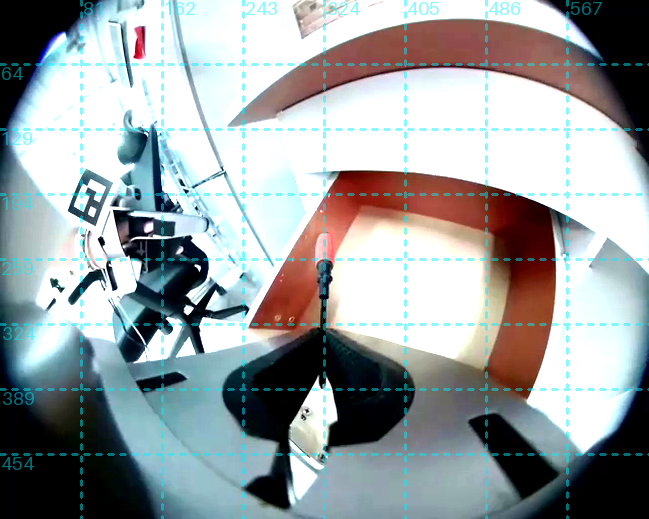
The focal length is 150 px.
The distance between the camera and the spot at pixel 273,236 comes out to 558 mm.
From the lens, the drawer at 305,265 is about 223 mm away.
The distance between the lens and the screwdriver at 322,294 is 117 mm.
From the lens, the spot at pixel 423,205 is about 214 mm away.
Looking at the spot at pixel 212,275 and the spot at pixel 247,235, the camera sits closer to the spot at pixel 247,235.
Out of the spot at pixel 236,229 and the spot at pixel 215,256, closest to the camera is the spot at pixel 236,229.
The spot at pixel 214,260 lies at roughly 1272 mm from the camera.
